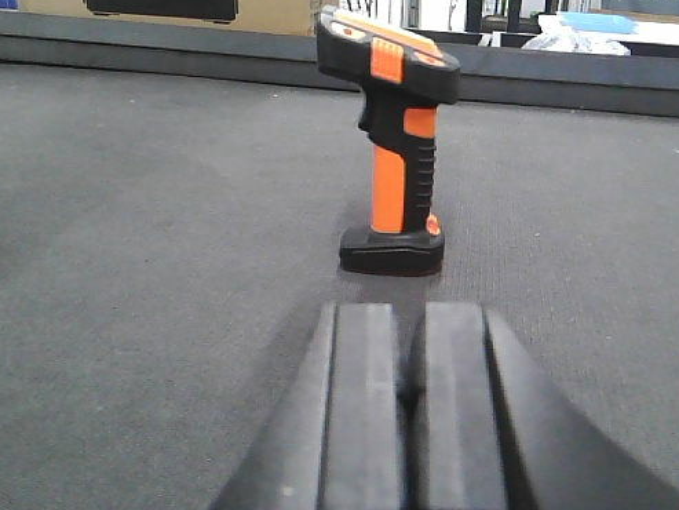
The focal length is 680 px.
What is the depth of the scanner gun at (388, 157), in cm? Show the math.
Real span ≈ 17.7 cm
Edge pixels: (388, 26), (388, 274)
Span in the image = 274 - 26 = 248 px
Depth = focal length * real span / span in the image = 680 * 17.7 / 248 = 48.5 cm
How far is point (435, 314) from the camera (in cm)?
11.0
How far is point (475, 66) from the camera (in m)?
1.001
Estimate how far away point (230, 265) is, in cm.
50.0
